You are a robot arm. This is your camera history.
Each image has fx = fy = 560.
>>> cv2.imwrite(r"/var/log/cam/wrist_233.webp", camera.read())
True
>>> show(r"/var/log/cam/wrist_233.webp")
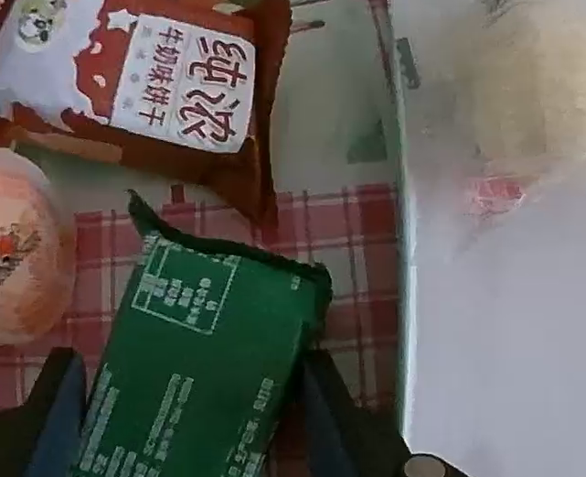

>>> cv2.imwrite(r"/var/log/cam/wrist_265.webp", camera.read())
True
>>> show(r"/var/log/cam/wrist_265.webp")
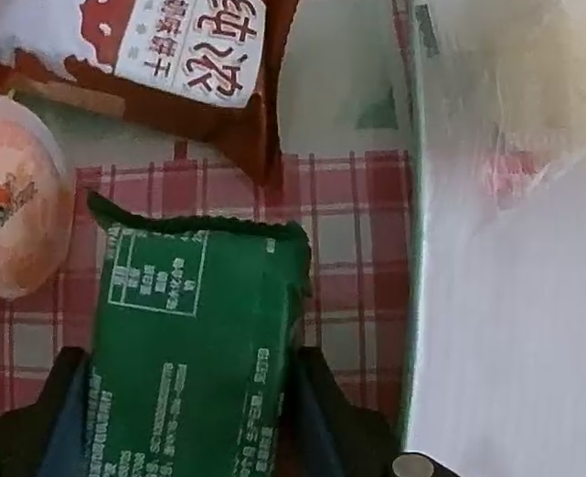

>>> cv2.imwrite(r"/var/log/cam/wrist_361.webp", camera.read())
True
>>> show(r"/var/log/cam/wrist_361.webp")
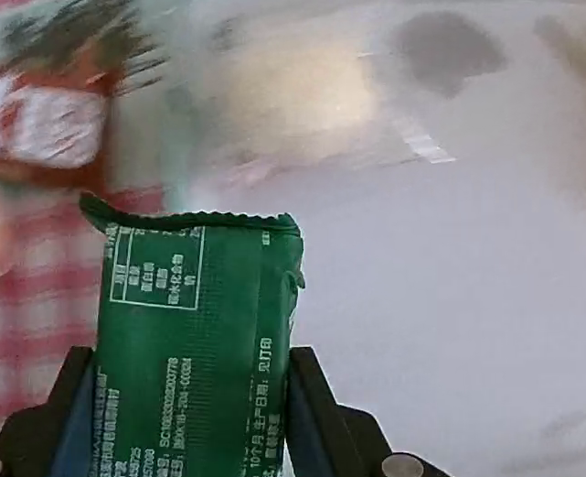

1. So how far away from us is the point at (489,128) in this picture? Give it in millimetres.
221
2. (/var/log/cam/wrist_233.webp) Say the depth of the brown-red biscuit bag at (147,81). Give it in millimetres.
121
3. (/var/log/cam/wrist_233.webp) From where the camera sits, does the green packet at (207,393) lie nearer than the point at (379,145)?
Yes
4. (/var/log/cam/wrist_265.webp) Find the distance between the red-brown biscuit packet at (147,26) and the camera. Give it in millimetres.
115
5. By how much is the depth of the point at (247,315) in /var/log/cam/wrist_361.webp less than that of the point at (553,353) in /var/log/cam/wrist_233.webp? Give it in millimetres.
25
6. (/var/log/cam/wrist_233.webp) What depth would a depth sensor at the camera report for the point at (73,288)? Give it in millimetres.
140
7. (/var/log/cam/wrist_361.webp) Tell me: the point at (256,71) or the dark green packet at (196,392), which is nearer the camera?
dark green packet at (196,392)
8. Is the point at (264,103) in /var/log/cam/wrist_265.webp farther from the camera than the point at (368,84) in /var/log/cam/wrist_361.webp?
No
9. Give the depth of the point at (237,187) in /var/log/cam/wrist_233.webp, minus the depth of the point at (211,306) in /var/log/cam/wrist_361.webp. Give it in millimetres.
27
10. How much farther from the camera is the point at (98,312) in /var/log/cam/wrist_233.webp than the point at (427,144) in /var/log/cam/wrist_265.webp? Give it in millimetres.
26
